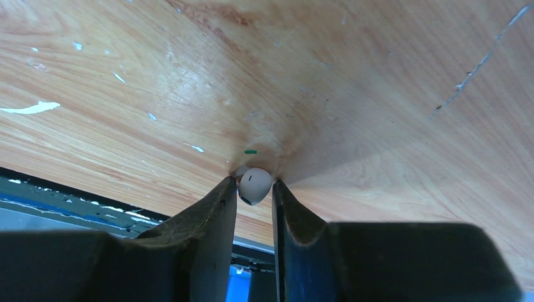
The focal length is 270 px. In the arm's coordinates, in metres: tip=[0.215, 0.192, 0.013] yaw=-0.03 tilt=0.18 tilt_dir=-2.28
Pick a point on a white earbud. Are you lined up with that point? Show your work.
White earbud: at (256, 180)
Going straight down, the gripper lands at: (253, 182)
Error right in the picture ≈ 0.003 m
Error up in the picture ≈ 0.009 m
Picture right, in the arm's axes = (cos(yaw), sin(yaw)) = (cos(-0.03), sin(-0.03)) = (1.000, -0.030)
Picture up, in the arm's axes = (-sin(yaw), cos(yaw)) = (0.030, 1.000)
Move = error right × picture right + error up × picture up = 0.003 × (1.000, -0.030) + 0.009 × (0.030, 1.000) = (0.003, 0.009) m
New position = tip + move = (0.215, 0.192) + (0.003, 0.009) = (0.218, 0.201) m
Length of the move = √(0.003² + 0.009²) = 0.009 m
Lined up (within 0.02 m)? 0.009 < 0.02, so yes
